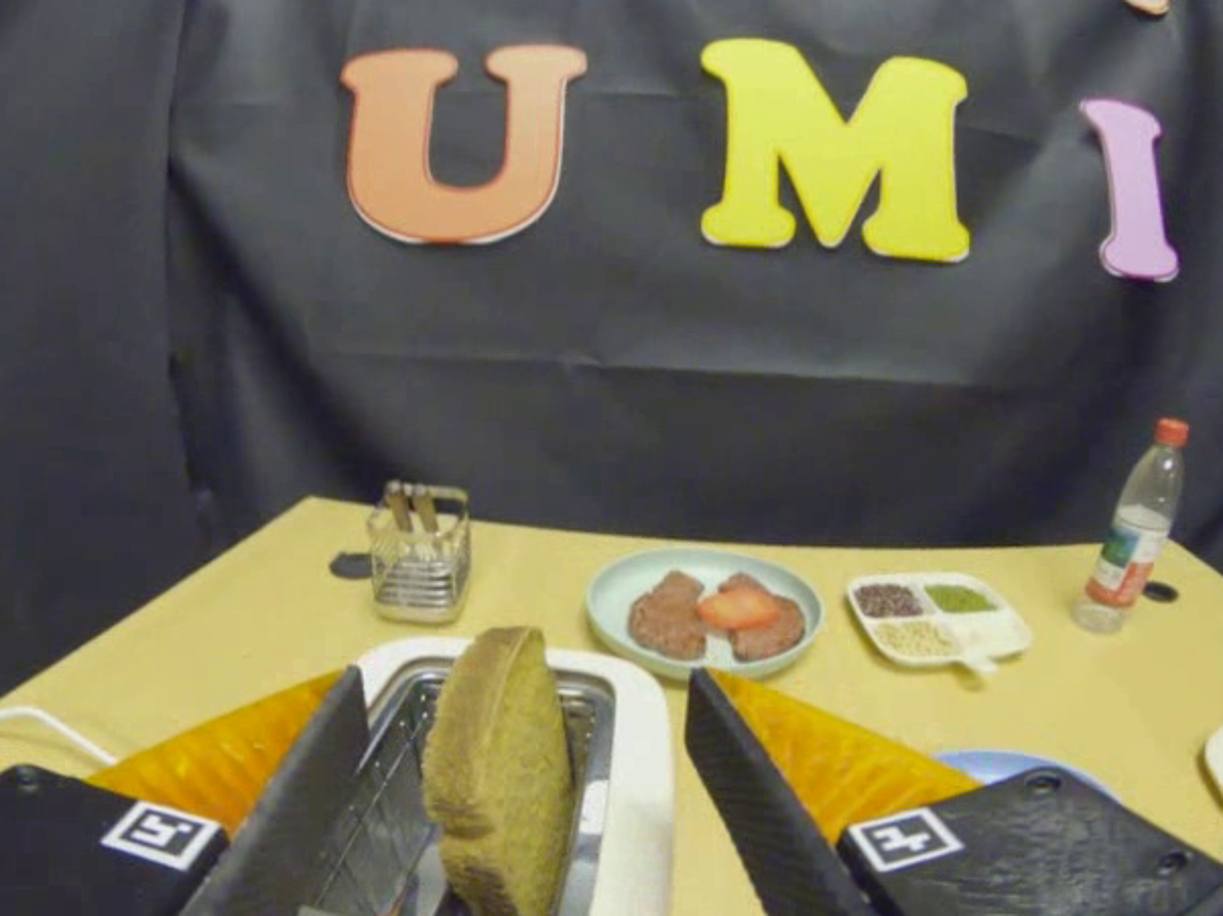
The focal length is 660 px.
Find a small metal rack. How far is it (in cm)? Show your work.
Position in the image: (421, 551)
Edge pixels: (368, 552), (470, 552)
Size in pixels = 470 - 368 = 102 px
Actual size ≈ 8.3 cm
Depth = focal length * actual size / size in pixels = 660 * 8.3 / 102 = 53.7 cm
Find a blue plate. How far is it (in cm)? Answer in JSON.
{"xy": [1008, 762], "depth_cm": 24.9}
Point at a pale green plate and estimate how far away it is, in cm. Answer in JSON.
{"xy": [703, 583], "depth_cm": 57.3}
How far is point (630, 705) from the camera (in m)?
0.196
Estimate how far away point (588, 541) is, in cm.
69.8
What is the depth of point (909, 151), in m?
0.693
